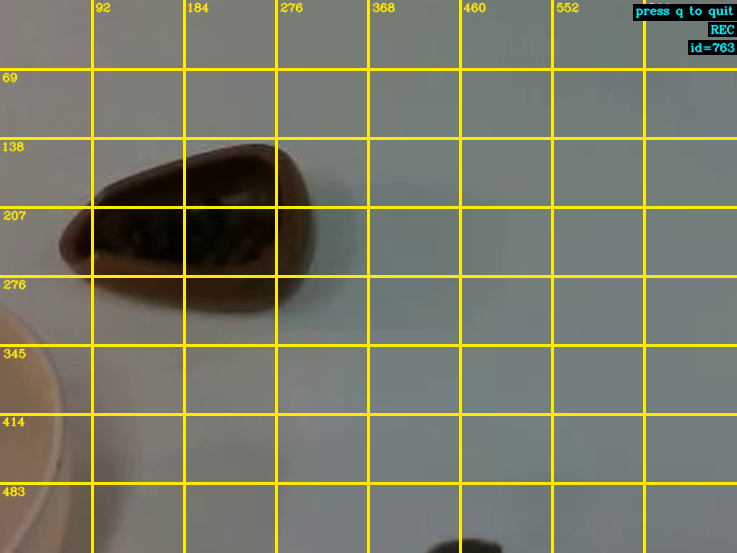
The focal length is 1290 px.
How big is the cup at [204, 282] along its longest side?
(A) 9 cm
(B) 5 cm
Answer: (A)
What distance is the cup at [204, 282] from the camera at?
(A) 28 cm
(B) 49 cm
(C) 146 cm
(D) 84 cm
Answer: (B)
